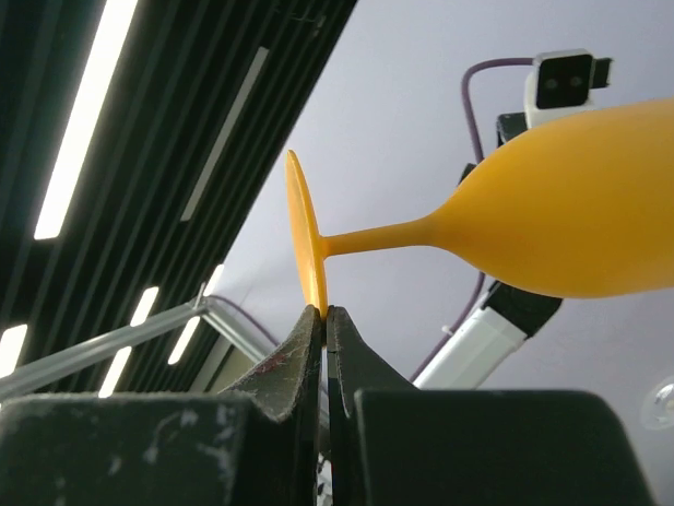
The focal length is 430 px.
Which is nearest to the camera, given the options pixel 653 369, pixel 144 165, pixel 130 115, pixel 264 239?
pixel 653 369

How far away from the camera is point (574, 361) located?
73.0 centimetres

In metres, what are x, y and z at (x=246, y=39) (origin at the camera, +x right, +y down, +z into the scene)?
(-0.452, -1.063, 2.128)

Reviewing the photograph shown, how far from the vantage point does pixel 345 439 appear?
0.149 feet

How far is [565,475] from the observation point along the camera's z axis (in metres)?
0.030

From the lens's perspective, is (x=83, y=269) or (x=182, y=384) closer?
(x=83, y=269)

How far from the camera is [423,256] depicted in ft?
2.649

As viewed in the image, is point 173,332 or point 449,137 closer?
point 449,137

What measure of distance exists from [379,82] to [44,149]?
4.788 feet

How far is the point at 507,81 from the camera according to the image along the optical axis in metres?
0.703

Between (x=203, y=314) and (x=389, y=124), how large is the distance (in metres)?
0.590

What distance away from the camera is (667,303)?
66.2 centimetres

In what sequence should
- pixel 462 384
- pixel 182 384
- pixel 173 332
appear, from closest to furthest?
pixel 462 384
pixel 173 332
pixel 182 384

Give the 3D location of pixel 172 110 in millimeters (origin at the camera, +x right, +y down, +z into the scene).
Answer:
(-781, -672, 2021)

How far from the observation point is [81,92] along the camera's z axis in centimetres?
160.5

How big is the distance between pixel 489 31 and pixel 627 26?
19.6cm

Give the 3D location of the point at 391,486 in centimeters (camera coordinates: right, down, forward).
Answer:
(0.4, 1.7, 3.0)

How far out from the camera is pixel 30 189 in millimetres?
1669

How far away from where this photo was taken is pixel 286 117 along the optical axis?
283.4cm

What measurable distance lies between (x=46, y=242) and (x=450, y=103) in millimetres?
1879

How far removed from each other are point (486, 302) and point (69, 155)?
72.34 inches

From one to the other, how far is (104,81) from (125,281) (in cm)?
122.3

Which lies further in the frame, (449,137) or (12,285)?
(12,285)
